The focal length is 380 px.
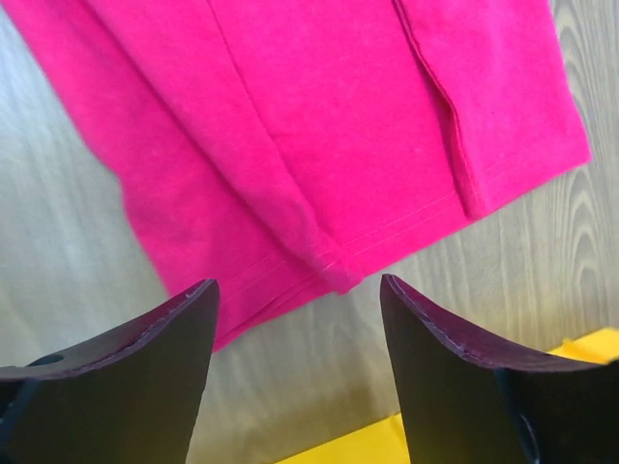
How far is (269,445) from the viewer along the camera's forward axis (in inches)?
8.46

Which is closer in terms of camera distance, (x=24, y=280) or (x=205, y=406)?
(x=24, y=280)

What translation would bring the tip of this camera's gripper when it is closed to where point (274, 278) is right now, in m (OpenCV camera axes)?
(-0.014, 0.003, 0.045)

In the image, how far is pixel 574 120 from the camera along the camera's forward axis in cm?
22.5

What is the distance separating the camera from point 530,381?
1.90 inches

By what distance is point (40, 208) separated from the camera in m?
0.173

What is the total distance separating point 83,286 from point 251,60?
0.135 metres

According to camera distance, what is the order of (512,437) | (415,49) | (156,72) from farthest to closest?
1. (415,49)
2. (156,72)
3. (512,437)

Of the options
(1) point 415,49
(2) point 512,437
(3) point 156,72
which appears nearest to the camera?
(2) point 512,437

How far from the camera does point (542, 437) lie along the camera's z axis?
5.2 centimetres

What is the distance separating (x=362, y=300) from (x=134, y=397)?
0.152m

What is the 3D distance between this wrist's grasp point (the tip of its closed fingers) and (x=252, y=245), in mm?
48

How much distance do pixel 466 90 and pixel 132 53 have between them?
0.164 metres

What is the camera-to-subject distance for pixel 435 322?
3.74 inches

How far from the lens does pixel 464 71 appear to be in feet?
0.659

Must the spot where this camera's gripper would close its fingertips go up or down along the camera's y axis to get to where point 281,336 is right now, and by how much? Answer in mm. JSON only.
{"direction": "down", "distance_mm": 36}

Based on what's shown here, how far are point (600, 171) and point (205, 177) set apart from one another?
0.247 meters

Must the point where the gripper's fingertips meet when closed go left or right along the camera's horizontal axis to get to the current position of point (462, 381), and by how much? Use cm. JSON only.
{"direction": "right", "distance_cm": 3.3}

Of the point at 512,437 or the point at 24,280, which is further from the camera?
the point at 24,280

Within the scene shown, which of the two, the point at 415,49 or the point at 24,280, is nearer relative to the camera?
the point at 24,280

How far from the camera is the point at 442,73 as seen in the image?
19.8cm

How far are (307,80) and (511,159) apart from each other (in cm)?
12.4

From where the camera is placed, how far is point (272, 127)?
0.620ft

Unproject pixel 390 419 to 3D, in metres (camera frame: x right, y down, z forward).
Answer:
(0.047, 0.110, 0.227)

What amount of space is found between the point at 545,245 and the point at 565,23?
0.134 meters

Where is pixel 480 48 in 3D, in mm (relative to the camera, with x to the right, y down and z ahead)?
(90, -99, 202)

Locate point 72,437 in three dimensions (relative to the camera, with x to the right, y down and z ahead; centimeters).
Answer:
(-3.9, 3.3, 6.2)
